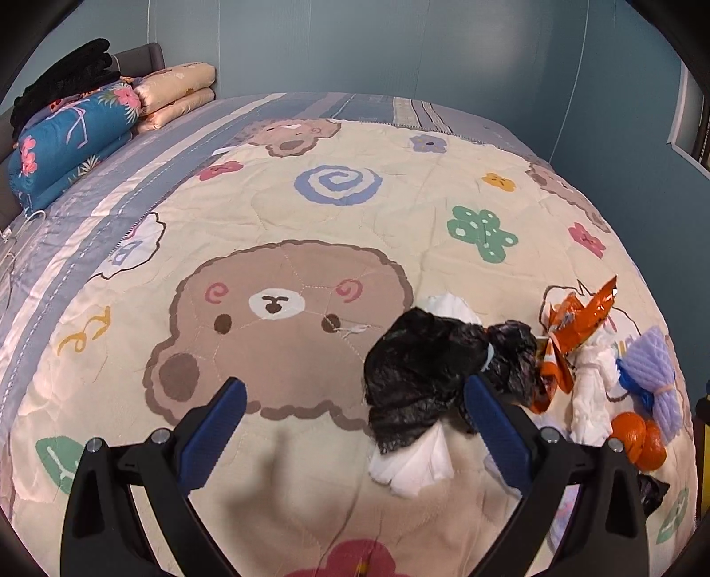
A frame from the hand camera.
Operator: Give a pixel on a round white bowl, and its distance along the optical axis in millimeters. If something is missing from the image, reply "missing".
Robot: missing
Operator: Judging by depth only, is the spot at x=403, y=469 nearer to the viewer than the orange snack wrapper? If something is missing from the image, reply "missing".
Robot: yes
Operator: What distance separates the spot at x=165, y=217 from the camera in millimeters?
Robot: 286 millimetres
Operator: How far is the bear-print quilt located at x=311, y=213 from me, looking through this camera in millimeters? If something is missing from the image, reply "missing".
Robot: 293 millimetres
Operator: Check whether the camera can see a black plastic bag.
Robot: yes
